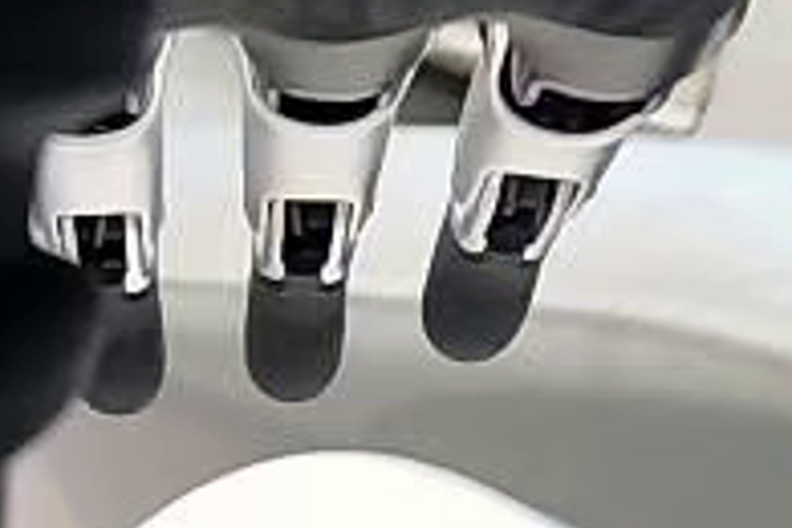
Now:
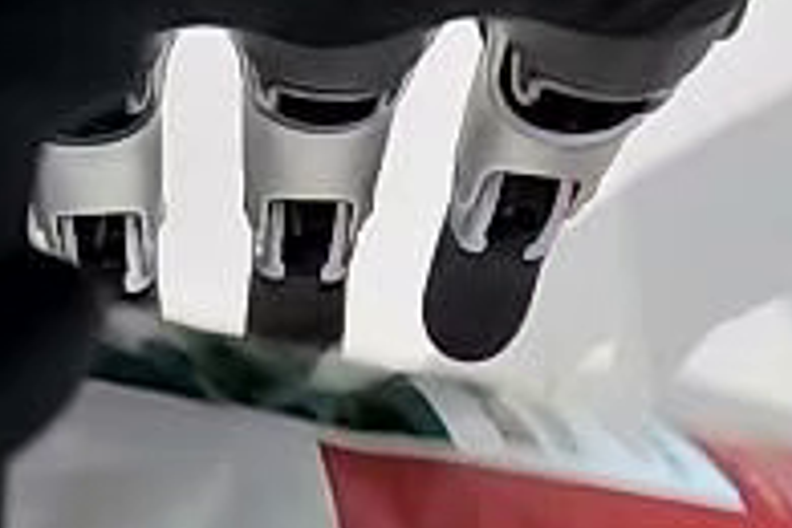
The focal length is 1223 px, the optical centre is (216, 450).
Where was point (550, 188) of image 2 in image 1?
on the gripper
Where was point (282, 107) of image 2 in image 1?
on the gripper
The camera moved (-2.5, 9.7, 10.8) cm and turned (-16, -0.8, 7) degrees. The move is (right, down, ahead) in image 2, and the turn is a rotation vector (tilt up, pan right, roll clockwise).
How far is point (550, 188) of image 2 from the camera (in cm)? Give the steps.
In image 1: it moves with the camera, so can't triangulate
Estimated depth ≈ 12.8 cm
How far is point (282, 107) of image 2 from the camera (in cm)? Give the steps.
In image 1: it moves with the camera, so can't triangulate
Estimated depth ≈ 12.5 cm
